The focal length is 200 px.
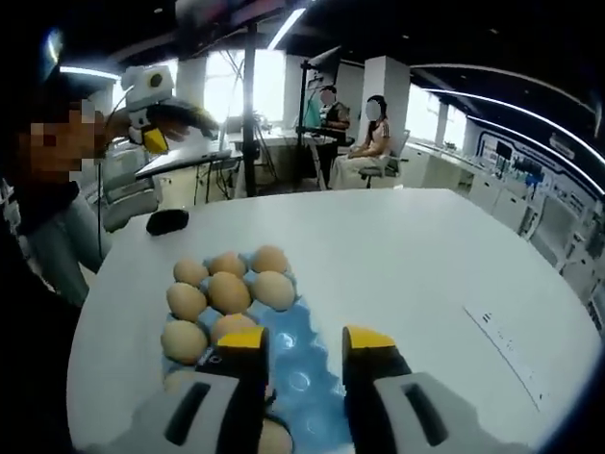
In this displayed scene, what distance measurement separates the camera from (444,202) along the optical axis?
58.1 centimetres

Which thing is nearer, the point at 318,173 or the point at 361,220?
the point at 361,220

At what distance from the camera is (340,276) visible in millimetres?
272

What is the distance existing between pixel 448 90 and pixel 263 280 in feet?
20.75

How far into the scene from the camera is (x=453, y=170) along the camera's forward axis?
99.71 inches

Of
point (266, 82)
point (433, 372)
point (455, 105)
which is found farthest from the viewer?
point (455, 105)

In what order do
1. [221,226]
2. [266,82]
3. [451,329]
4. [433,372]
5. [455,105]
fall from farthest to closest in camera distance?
[455,105] → [266,82] → [221,226] → [451,329] → [433,372]

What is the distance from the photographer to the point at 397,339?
183 mm

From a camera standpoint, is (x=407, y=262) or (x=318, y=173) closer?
(x=407, y=262)

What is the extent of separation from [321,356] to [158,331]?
18.5 centimetres

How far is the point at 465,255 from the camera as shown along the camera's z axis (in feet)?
1.05

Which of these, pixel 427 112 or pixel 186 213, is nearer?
pixel 186 213

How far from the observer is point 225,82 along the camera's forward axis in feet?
9.99

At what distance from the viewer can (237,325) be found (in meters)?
0.14

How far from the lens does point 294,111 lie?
3755mm

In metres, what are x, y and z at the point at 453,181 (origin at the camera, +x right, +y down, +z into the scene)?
(2.522, -0.791, 2.642)

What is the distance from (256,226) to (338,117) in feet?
7.44

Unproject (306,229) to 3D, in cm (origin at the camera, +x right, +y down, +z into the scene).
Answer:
(0.7, 0.4, 37.6)

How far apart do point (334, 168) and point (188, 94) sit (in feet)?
11.28

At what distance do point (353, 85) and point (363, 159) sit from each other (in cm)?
313.3

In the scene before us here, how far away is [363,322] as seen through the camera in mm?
206

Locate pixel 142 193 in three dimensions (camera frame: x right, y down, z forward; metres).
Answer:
(-1.295, -0.281, 1.251)

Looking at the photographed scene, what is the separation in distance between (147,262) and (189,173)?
368.7 centimetres
